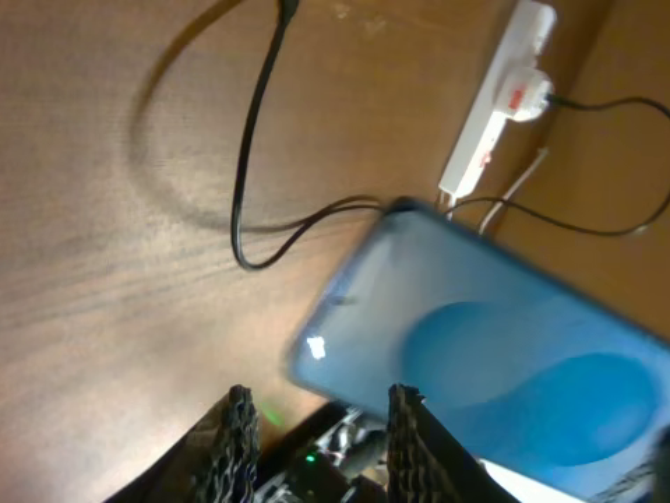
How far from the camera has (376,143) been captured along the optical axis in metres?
0.369

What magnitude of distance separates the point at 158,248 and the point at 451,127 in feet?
1.093

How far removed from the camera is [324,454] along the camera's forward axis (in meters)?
0.589

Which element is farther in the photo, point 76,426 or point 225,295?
point 225,295

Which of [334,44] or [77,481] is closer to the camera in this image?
[334,44]

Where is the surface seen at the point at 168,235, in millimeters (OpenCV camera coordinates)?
(-92, -9, 248)

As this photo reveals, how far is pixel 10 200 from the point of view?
0.176 metres

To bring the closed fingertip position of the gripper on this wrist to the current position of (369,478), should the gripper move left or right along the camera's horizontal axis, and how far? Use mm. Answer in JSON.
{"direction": "right", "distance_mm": 44}

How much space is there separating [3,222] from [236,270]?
15.0 cm

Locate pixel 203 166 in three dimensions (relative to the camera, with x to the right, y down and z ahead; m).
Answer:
(-0.071, -0.045, 0.243)

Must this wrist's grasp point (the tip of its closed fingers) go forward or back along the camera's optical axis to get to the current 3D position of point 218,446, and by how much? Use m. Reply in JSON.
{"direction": "back", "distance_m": 0.024}

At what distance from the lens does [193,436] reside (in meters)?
0.072

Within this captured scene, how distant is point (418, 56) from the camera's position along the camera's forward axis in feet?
1.150

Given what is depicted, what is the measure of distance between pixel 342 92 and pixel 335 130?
2.7cm

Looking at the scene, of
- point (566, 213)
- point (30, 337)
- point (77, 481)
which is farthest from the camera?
point (566, 213)

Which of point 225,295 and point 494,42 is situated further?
point 494,42

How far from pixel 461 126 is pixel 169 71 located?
357 millimetres

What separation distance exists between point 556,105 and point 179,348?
0.731 meters

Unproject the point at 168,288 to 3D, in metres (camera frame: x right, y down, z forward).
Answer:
(-0.100, 0.022, 0.269)

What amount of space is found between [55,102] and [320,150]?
17.4 cm

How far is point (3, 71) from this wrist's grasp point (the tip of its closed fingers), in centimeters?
15.8

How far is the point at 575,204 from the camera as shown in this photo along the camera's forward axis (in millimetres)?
806

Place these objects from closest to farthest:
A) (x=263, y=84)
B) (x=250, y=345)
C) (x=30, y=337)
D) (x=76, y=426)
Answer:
(x=30, y=337) < (x=263, y=84) < (x=76, y=426) < (x=250, y=345)

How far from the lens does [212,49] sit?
0.211m

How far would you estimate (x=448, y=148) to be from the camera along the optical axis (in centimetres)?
49.3

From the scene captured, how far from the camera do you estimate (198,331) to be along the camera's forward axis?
12.36 inches

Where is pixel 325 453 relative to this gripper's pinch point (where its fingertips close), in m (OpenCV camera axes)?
(-0.010, 0.234, 0.504)
